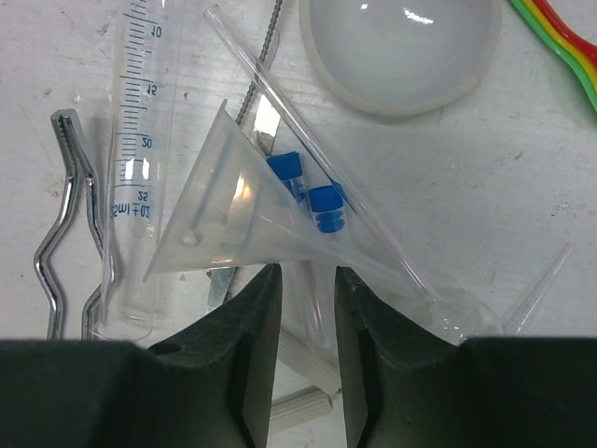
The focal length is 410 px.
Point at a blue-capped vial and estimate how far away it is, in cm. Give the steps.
Pixel: (325, 196)
Edge pixels: (322, 187), (333, 232)
Span in pixels = sqrt((333 - 322)^2 + (232 - 187)^2) = 46 px
Actual span ≈ 1.8 cm
Depth = focal length * actual span / span in pixels = 410 * 1.8 / 46 = 16.0 cm
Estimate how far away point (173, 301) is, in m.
0.173
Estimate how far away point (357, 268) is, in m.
0.169
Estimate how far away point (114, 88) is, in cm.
15.6
